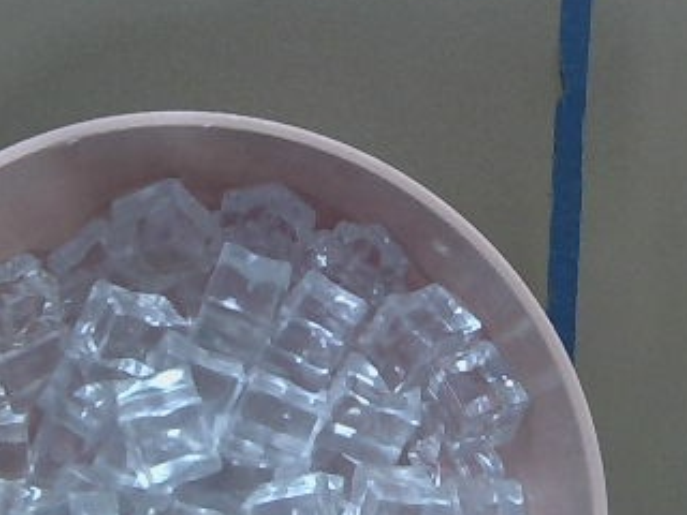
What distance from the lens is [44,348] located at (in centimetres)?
28.8

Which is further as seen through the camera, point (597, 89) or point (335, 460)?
point (597, 89)

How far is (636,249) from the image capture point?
1.084 ft

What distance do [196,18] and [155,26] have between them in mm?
14

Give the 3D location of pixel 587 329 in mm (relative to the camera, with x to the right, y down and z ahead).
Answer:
(81, 24, 332)

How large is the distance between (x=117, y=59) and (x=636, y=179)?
177 mm

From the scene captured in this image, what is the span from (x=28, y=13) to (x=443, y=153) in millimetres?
146

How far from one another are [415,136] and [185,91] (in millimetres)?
78

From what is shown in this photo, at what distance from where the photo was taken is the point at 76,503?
279 mm

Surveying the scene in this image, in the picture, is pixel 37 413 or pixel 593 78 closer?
pixel 37 413

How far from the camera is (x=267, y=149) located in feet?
0.809

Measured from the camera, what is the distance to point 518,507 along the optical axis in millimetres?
280

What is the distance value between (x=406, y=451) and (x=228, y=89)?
0.438ft

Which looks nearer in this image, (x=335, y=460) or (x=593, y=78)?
(x=335, y=460)

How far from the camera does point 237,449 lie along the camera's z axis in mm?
276

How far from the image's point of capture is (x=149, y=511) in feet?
0.908

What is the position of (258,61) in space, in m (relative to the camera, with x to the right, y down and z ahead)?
(-0.028, -0.065, 0.329)

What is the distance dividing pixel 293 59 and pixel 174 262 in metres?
0.087

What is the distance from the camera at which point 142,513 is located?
0.277m

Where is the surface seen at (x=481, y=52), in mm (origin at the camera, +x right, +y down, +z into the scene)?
(46, -68, 328)

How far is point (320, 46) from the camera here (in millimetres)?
329
